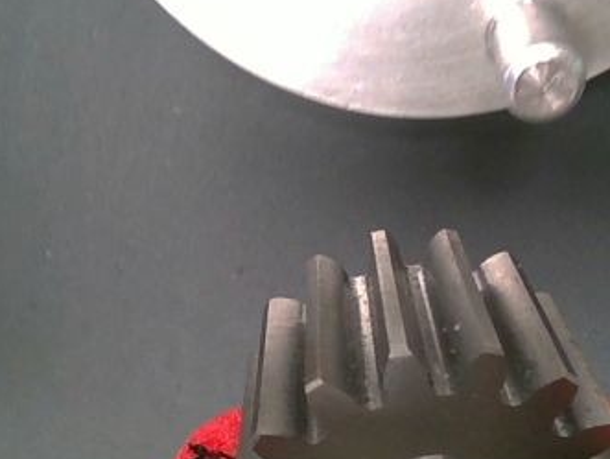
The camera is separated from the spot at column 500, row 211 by 0.17 meters.
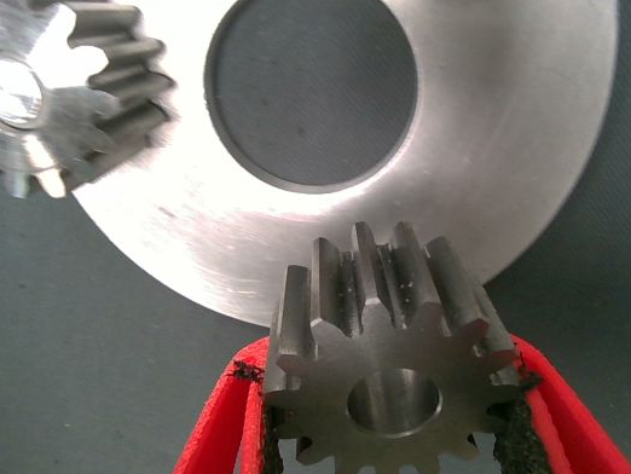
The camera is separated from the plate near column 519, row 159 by 0.11 meters.
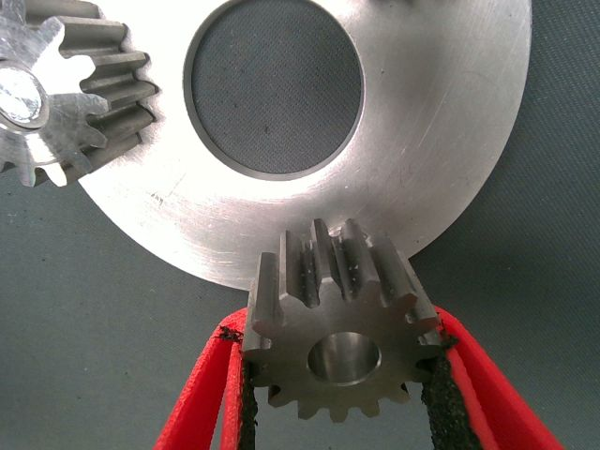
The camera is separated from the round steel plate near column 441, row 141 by 0.11 meters.
